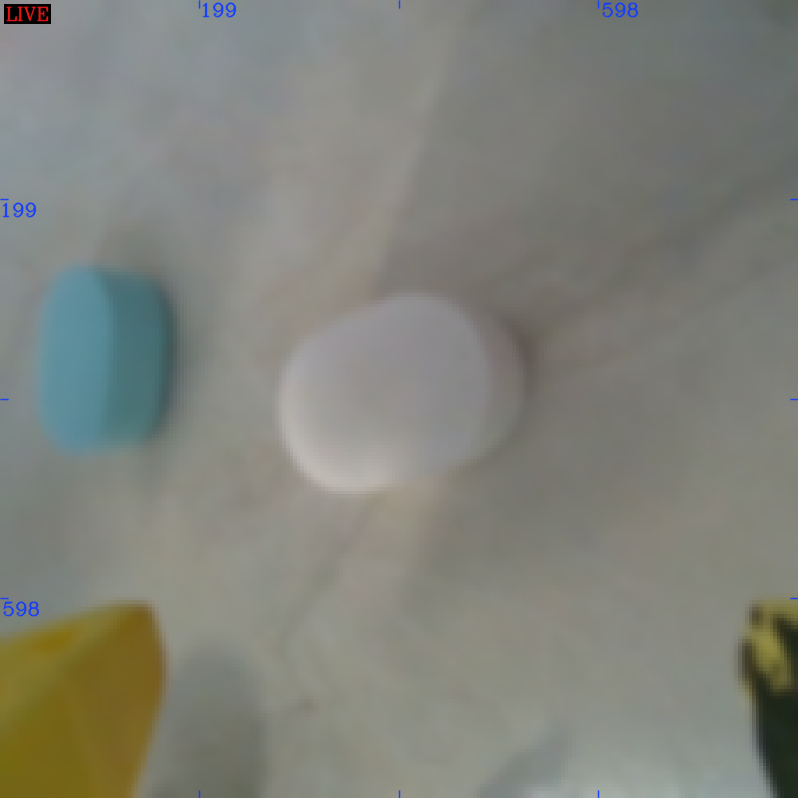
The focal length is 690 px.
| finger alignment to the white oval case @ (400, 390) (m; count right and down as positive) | (-0.010, -0.005) |
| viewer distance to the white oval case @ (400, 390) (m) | 0.149 |
